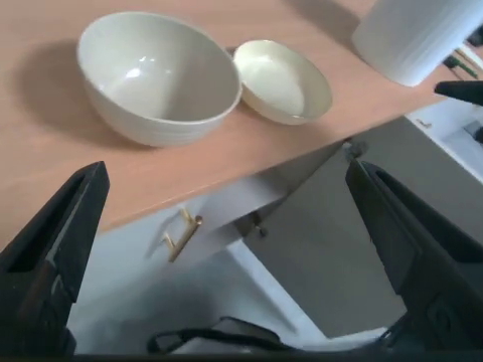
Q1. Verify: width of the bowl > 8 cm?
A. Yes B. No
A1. A

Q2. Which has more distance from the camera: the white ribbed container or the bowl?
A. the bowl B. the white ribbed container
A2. B

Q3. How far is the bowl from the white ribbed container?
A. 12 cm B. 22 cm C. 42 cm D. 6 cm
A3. C

